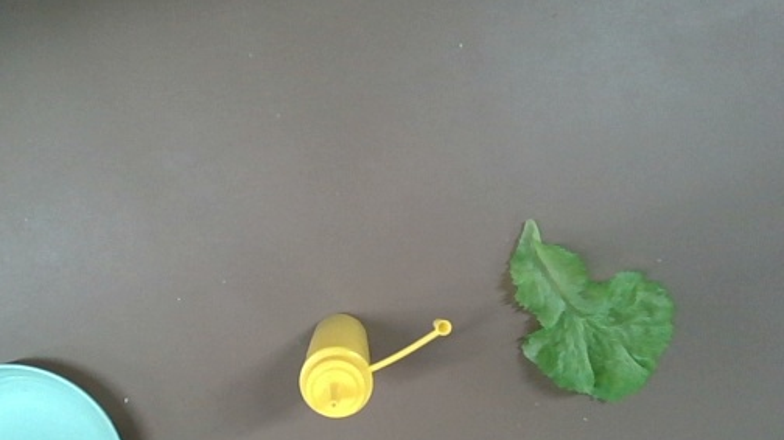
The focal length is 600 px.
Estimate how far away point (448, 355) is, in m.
0.53
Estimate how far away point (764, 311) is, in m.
0.51
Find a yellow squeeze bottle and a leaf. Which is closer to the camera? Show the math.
Yellow squeeze bottle: at (336, 373), depth ≈ 37.8 cm
Leaf: at (599, 342), depth ≈ 50.8 cm
Comparison: 37.8 < 50.8
Closer to the camera: yellow squeeze bottle
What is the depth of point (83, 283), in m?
0.53
